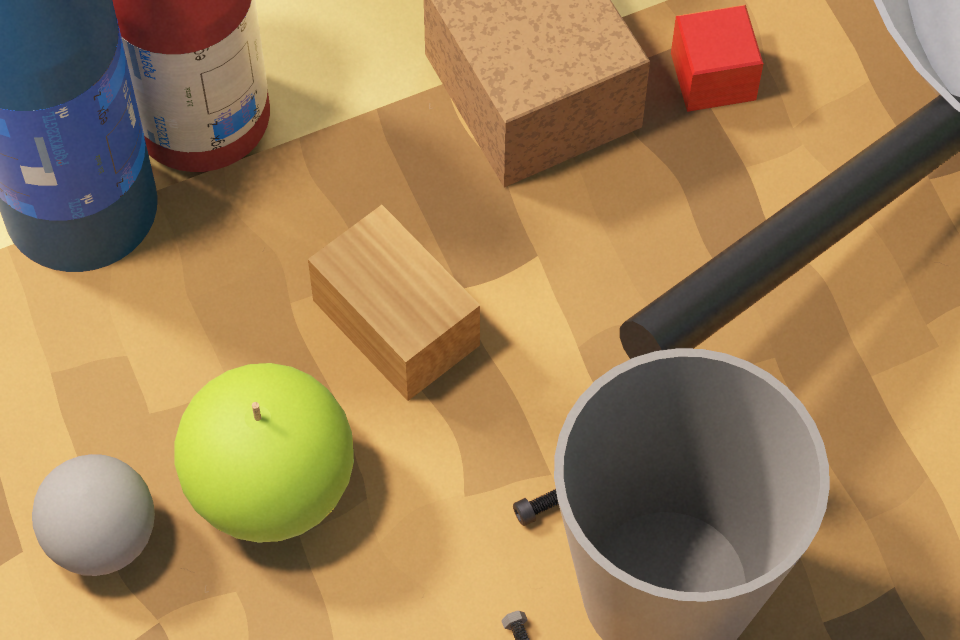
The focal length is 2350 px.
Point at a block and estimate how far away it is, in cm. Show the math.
Location: (395, 302)
Edge pixels: (336, 238), (454, 364)
Apparent size = sqrt((454 - 336)**2 + (364 - 238)**2) = 173 px
Real size ~ 6.4 cm
Depth = focal length * real size / apparent size = 2350 * 6.4 / 173 = 86.9 cm
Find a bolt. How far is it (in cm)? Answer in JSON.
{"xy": [534, 507], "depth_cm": 84.9}
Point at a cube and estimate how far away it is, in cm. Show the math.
Location: (716, 58)
Edge pixels: (709, 10), (724, 105)
Apparent size = sqrt((724 - 709)**2 + (105 - 10)**2) = 96 px
Real size ~ 3.8 cm
Depth = focal length * real size / apparent size = 2350 * 3.8 / 96 = 93.0 cm
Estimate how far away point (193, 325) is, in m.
0.890
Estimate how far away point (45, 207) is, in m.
0.857
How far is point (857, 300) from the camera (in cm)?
89.6
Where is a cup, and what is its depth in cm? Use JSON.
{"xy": [687, 494], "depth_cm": 84.0}
